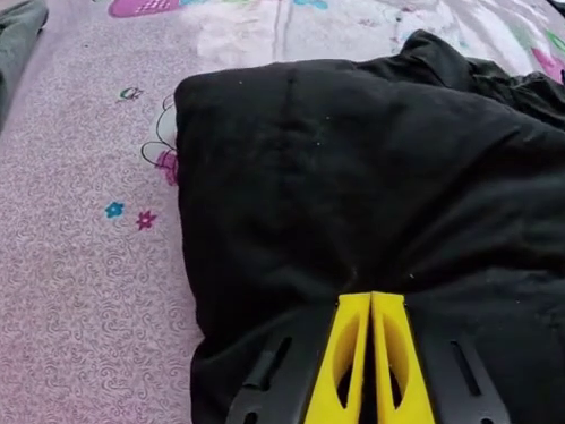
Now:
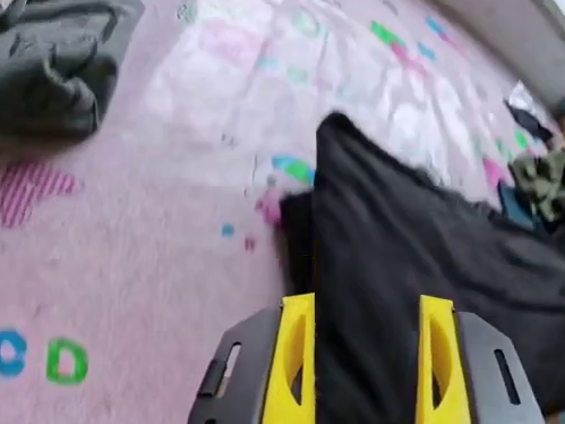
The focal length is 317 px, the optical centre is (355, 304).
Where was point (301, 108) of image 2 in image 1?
[238, 27]
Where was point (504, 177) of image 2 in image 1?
out of view
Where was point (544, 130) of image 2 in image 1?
out of view
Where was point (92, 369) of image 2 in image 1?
out of view
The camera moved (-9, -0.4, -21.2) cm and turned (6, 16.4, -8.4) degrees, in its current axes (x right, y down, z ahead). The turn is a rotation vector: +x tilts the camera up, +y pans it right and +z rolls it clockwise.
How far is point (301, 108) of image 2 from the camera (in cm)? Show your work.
In image 1: (238, 27)
Lens distortion: too large to triangulate
Estimated depth ≈ 50.6 cm
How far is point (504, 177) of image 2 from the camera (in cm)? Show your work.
In image 1: out of view, so can't triangulate
Estimated depth ≈ 92.5 cm
